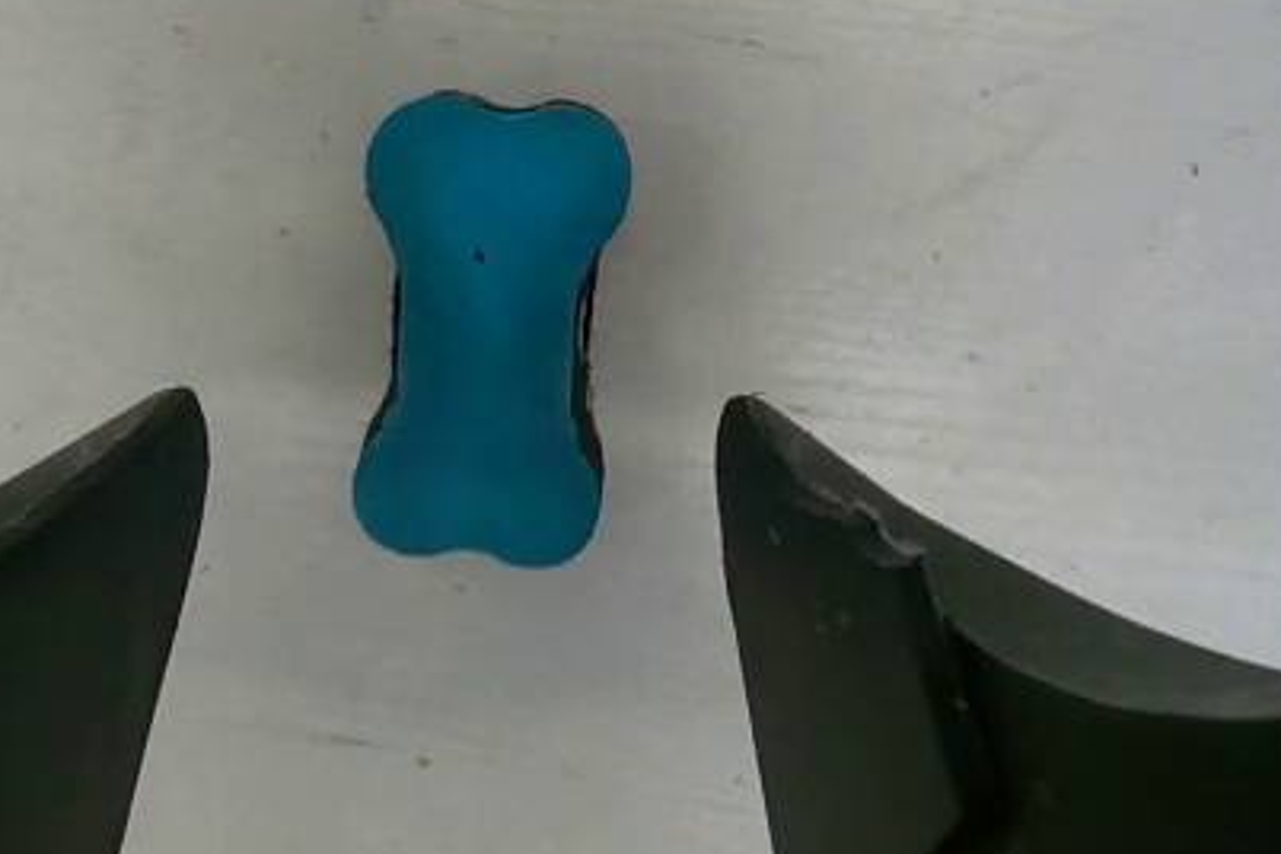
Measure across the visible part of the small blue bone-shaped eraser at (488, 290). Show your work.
True size ≈ 6.7 cm
Edges: (466, 547), (504, 109)
Size in pixels = √((504 − 466)² + (547 − 109)²) = 440 px
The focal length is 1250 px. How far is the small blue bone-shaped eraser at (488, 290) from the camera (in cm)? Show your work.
Distance from the camera = focal length × true size ÷ size in pixels = 1250 × 6.7 ÷ 440 = 19.0 cm
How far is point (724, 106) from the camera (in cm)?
19.8
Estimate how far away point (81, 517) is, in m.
0.11
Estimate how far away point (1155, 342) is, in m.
0.20
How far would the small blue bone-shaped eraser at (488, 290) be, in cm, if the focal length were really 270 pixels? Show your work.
Distance from the camera = focal length × true size ÷ size in pixels = 270 × 6.7 ÷ 440 = 4.1 cm
